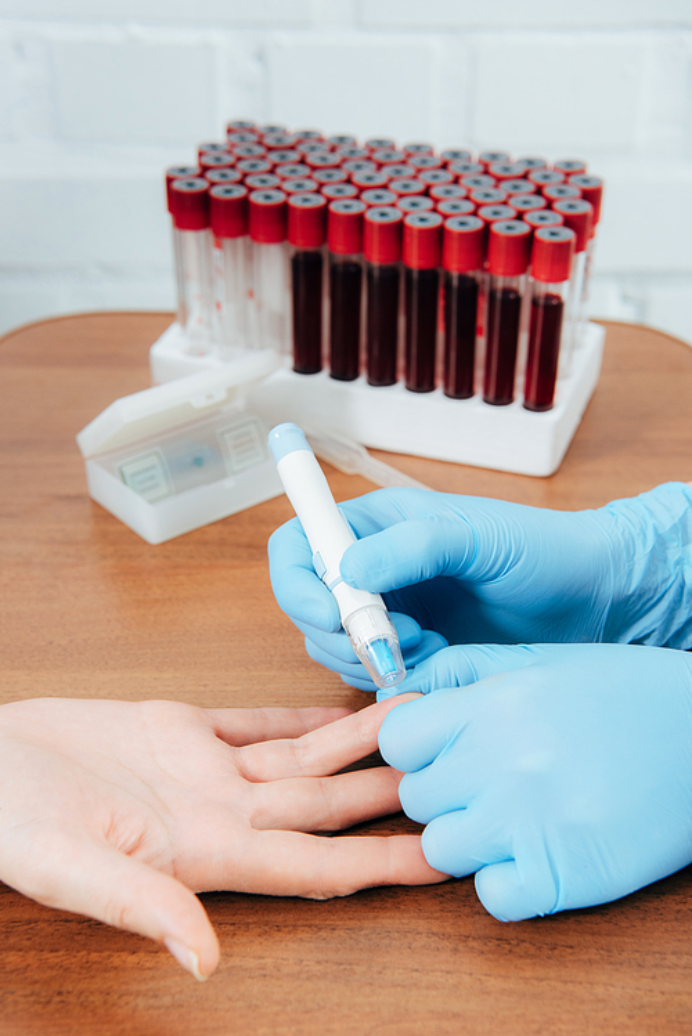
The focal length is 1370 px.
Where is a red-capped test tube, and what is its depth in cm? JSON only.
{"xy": [547, 313], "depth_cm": 61.2}
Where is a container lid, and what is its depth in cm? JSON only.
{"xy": [173, 404], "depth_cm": 60.9}
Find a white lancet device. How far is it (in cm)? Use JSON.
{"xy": [330, 553], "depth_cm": 50.5}
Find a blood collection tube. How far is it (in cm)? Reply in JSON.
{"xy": [461, 302], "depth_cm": 62.2}
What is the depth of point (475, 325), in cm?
62.7
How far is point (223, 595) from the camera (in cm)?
56.9
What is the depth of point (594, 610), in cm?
55.0
